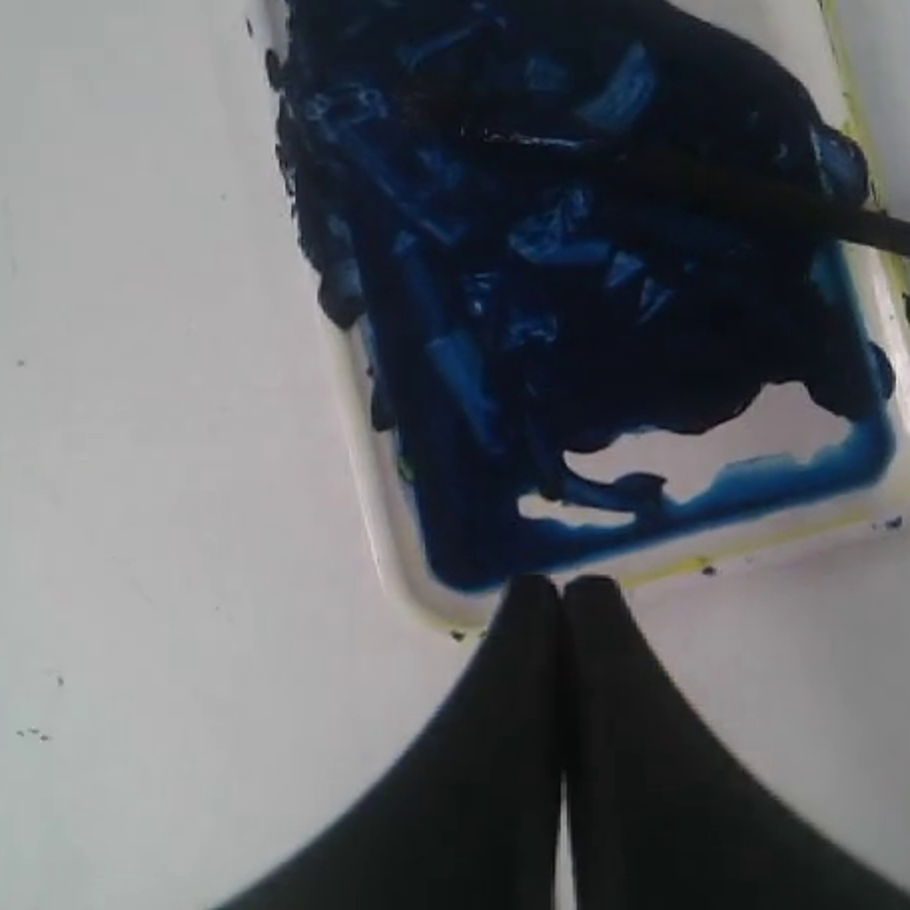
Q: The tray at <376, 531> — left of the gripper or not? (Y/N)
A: Y
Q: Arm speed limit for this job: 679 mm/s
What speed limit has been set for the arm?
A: 679 mm/s
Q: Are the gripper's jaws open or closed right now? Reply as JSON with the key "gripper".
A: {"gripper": "closed"}
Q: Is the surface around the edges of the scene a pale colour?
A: Yes, it's pale.
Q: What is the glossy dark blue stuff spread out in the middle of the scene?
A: It looks like thick, wet blue paint.
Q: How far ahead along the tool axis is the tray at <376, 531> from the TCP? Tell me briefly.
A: Along the tool axis, the tray at <376, 531> sits beyond the tool tip by 0.173 m.
